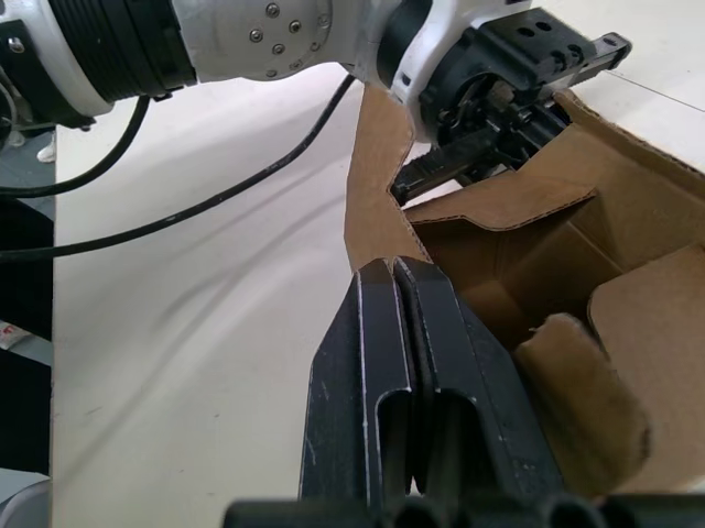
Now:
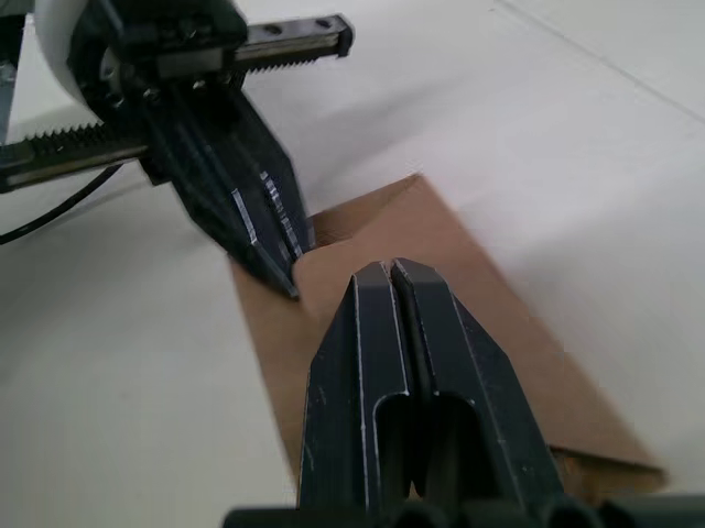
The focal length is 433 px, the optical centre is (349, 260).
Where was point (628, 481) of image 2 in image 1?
on the gripper
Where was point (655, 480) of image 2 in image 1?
on the gripper
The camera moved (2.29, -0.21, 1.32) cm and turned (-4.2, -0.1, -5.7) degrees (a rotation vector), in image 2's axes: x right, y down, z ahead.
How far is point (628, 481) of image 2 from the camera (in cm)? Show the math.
In image 1: it moves with the camera, so can't triangulate
Depth by eye ≈ 7.7 cm
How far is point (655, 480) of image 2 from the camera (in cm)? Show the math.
In image 1: it moves with the camera, so can't triangulate
Depth by eye ≈ 8.1 cm
